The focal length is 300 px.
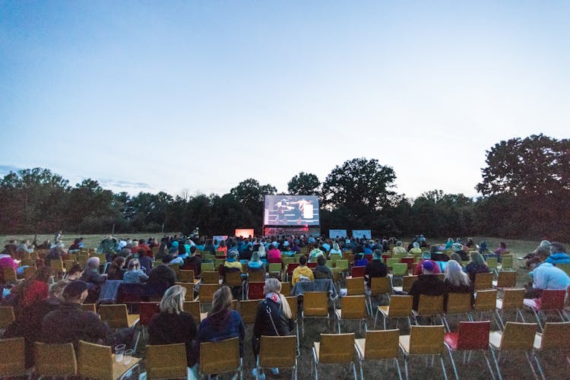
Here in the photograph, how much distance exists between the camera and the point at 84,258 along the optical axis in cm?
959

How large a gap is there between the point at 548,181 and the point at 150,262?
104ft

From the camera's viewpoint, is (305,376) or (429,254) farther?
(429,254)

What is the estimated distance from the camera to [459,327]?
3.41 m

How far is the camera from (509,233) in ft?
93.9

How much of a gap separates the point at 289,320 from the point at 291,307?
532 millimetres

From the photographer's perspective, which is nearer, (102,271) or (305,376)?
(305,376)

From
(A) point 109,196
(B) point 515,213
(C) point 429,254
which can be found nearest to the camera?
(C) point 429,254

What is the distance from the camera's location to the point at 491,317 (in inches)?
231

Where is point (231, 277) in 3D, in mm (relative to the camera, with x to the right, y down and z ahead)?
(-1211, 1967, 6824)

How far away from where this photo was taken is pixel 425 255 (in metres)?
7.61

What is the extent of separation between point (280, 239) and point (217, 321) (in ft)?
47.6

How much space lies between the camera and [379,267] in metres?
6.34

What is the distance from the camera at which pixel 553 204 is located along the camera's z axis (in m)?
25.2

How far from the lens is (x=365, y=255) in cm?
984

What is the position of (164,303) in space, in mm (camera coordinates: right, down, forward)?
(-1219, 1150, 3055)

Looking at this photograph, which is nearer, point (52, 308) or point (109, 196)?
point (52, 308)

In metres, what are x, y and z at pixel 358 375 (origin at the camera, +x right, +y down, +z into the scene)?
(0.94, 2.38, 3.86)

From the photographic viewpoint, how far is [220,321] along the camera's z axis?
10.5 feet

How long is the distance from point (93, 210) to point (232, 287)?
48.0 m

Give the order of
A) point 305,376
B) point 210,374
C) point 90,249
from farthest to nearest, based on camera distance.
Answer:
point 90,249 > point 305,376 > point 210,374

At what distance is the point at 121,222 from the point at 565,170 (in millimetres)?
50665

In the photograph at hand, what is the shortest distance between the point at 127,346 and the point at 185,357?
1.78 metres
